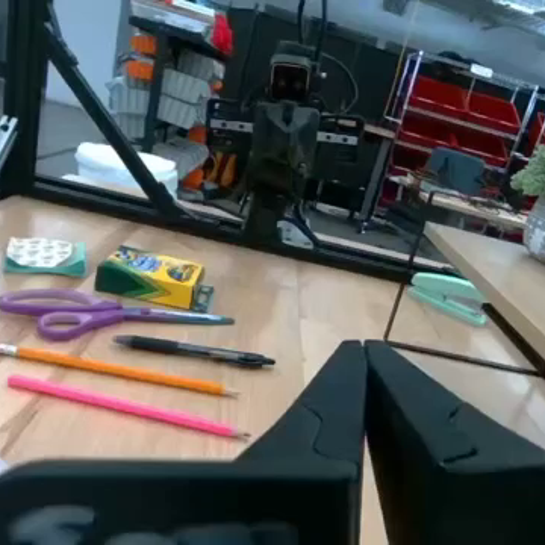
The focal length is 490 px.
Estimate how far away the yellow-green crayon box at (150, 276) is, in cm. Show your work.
Actual size ≈ 12.4 cm
Opposite edges: (98, 265), (211, 289)
Apparent size = √((211 − 98)² + (289 − 265)²) = 116 px
Distance from the camera = focal length × actual size / apparent size = 490 × 12.4 / 116 = 52.4 cm
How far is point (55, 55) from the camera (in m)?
0.64
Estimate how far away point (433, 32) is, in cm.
451.3
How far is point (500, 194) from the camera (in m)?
3.14
